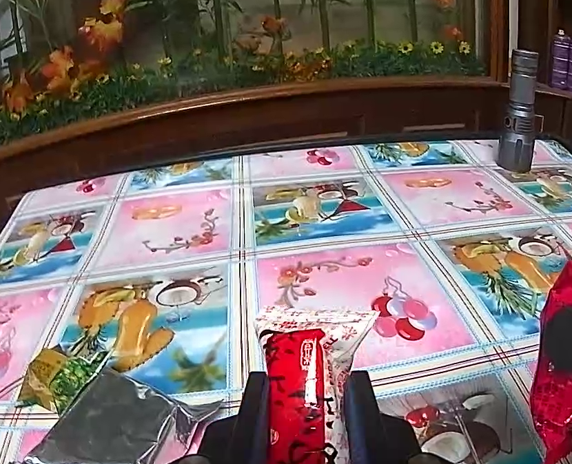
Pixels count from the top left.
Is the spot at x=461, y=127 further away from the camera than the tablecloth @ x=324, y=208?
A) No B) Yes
B) Yes
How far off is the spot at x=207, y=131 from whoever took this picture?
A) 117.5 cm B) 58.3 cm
A) 117.5 cm
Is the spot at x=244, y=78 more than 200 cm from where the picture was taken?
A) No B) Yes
A) No
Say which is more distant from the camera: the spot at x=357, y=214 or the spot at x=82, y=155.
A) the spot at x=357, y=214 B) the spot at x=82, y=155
B) the spot at x=82, y=155
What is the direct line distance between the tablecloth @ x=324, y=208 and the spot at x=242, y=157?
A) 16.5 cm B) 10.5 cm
A) 16.5 cm
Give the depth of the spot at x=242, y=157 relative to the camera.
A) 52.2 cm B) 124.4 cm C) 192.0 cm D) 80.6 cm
A) 52.2 cm
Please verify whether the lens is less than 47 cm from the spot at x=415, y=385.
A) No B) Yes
B) Yes
